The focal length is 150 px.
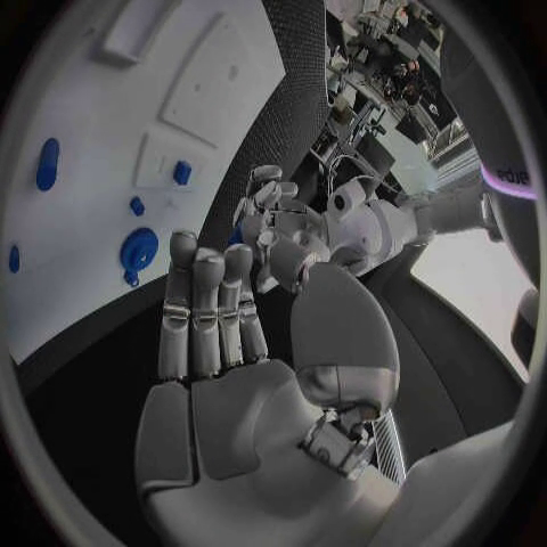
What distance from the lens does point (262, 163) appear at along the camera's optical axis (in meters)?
0.327

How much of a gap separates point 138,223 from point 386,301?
2.266m

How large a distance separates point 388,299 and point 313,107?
2062 mm

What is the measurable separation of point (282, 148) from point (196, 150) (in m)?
0.269

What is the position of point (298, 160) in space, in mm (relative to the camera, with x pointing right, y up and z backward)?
(102, 328, -495)

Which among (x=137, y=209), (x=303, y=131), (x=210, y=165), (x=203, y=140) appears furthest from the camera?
(x=303, y=131)

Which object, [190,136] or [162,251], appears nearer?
[190,136]

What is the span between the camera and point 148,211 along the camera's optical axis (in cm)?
15.6

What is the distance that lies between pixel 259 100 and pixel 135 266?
27.4 centimetres

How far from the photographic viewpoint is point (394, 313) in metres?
1.439

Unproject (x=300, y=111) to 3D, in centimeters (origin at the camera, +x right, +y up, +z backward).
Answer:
(7.4, 31.7, -29.0)

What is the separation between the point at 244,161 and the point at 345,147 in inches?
35.61

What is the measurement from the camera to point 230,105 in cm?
15.3

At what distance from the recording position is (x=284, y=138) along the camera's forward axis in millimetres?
328

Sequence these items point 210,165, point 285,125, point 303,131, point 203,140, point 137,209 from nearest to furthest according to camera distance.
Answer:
1. point 137,209
2. point 203,140
3. point 210,165
4. point 285,125
5. point 303,131

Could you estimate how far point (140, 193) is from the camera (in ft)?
0.428

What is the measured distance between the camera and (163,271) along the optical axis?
256 mm

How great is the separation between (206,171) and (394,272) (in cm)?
236.9

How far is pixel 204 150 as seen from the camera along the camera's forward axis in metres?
0.173

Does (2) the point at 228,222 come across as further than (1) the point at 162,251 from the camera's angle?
Yes

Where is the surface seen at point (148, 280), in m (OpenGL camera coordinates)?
(-0.226, -0.013, -0.230)

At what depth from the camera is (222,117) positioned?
159 millimetres

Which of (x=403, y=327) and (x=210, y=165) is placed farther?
(x=403, y=327)
